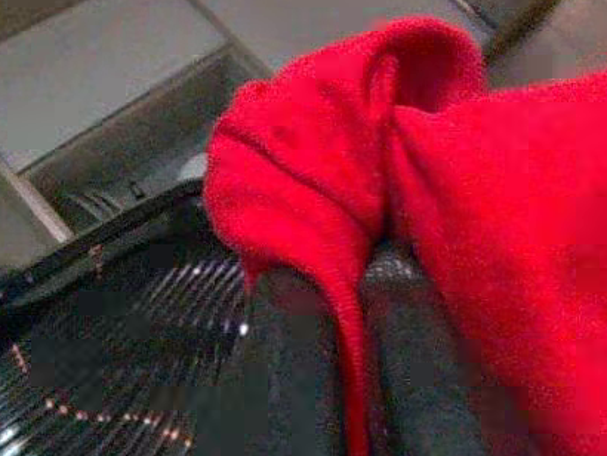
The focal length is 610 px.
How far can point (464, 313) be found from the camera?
0.082 meters

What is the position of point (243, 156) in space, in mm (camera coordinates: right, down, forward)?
(-10, -11, 96)

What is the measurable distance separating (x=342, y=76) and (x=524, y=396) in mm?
53

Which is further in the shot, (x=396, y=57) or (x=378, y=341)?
(x=396, y=57)

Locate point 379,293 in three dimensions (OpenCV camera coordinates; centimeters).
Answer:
(1.0, 0.9, 8.2)

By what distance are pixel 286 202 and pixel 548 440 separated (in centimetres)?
4.7

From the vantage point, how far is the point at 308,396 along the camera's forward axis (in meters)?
0.063

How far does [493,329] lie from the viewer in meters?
0.080

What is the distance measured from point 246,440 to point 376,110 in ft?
0.178

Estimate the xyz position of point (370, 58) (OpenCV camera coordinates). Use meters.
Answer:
(0.011, -0.027, 0.097)

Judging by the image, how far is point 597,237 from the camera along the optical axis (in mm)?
81

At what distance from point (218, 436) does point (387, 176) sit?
47 millimetres

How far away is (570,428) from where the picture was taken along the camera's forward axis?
0.074m

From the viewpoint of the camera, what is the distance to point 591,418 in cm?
7.3

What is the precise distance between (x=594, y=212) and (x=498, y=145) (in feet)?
0.051

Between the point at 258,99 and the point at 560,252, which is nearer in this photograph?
the point at 560,252

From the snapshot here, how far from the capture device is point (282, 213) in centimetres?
9.0

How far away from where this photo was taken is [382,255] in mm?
91

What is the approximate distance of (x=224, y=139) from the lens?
100mm

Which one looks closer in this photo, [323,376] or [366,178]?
[323,376]

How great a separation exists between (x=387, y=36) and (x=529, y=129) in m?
0.029
